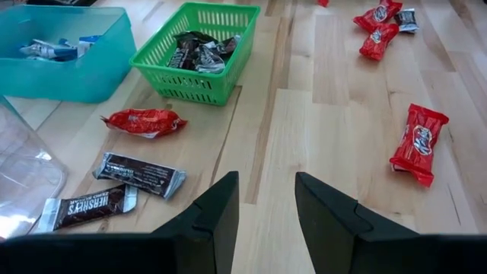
<question>In a horizontally flipped, selfie-style version of this photo, is the teal plastic bin located at (81, 80) on the right or left?</question>
<answer>right</answer>
<question>Which of the dark brown candy located at (66, 212) or the red wrapper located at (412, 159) could be slid right, as the camera sees it, without getting any closer to the other?</question>
<answer>the red wrapper</answer>
<question>If the two objects switched spots, which would shift left in the camera's view, the red wrapper or the dark brown candy located at (66, 212)?</question>
<answer>the red wrapper</answer>
<question>When adding a border on one side to centre the teal plastic bin located at (81, 80), which side is left without a border, right or left?</question>
<answer>right</answer>
